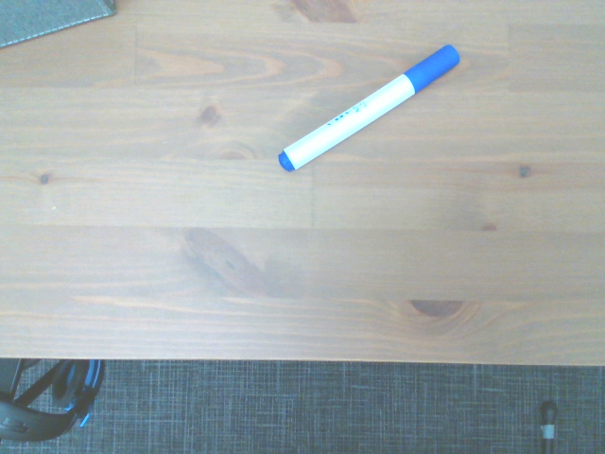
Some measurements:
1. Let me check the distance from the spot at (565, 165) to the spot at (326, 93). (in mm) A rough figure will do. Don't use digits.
One hundred sixty-three millimetres
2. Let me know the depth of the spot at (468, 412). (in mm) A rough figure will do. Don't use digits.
One thousand thirty-three millimetres
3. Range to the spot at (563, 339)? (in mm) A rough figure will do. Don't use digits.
Three hundred seventy-three millimetres
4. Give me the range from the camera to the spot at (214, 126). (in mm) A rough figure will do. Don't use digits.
Three hundred eighty-two millimetres
